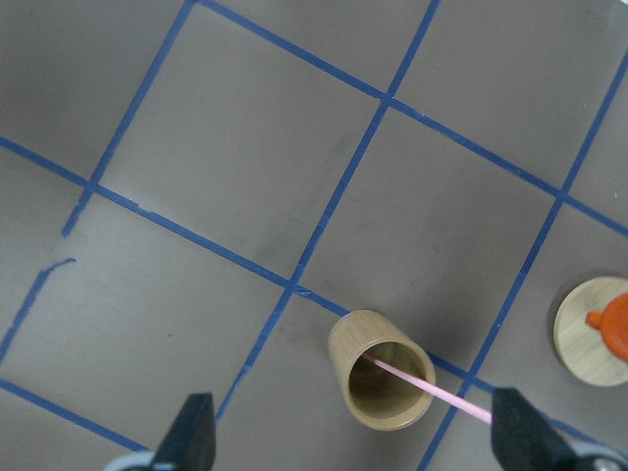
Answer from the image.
- So how far is the surface at (190, 153) from the surface at (152, 205)? (Unit: centimeters) Answer in JSON.
- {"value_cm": 7.1}
- Camera-to-surface at (98, 79) range? (Unit: centimeters) Answer in JSON.
- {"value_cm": 49.4}
- what is distance between the surface at (37, 230) and the surface at (98, 79)
(Unit: centimeters) Answer in JSON.
- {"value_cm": 17.7}
- How far back from the lens is the surface at (341, 64)? (Unit: centimeters) Answer in JSON.
- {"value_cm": 51.4}
- In this picture, how far from the camera is the surface at (37, 230)? (Unit: centimeters) Answer in JSON.
- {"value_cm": 49.3}
- Camera-to-surface at (190, 153) range? (Unit: centimeters) Answer in JSON.
- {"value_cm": 50.4}
